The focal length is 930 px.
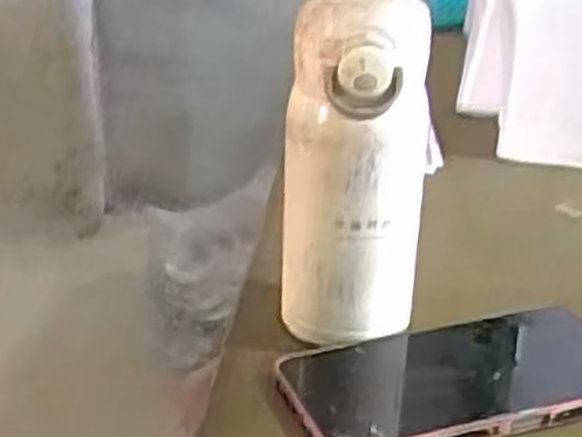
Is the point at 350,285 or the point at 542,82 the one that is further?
the point at 542,82

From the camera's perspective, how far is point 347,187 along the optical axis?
0.424 meters

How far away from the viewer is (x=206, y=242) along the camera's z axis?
158.7 cm

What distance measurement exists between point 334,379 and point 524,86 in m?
0.298

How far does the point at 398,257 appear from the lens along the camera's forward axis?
45.6cm

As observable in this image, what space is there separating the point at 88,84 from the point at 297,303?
158.2 centimetres

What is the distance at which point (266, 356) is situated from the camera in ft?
1.536

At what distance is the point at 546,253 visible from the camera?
0.584 metres

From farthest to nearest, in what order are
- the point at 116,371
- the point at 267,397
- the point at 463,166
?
1. the point at 116,371
2. the point at 463,166
3. the point at 267,397

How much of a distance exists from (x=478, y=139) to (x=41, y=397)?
3.527 ft

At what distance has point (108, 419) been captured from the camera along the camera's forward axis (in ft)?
4.967

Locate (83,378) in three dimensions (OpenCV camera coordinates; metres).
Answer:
(-0.362, 0.280, 1.593)

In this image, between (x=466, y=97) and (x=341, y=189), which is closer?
(x=341, y=189)

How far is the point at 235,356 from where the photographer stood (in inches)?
18.59

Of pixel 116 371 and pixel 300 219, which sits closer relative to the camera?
pixel 300 219

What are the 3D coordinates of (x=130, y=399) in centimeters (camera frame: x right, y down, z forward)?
(-27.2, 30.6, 154.5)

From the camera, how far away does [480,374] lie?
17.52 inches

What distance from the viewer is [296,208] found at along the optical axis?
45.6cm

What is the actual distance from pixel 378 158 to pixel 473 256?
0.561 ft

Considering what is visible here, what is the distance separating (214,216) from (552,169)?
0.929 metres

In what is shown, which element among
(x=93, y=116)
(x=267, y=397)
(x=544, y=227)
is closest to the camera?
(x=267, y=397)

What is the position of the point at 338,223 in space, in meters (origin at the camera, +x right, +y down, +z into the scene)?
(0.022, 0.002, 0.438)
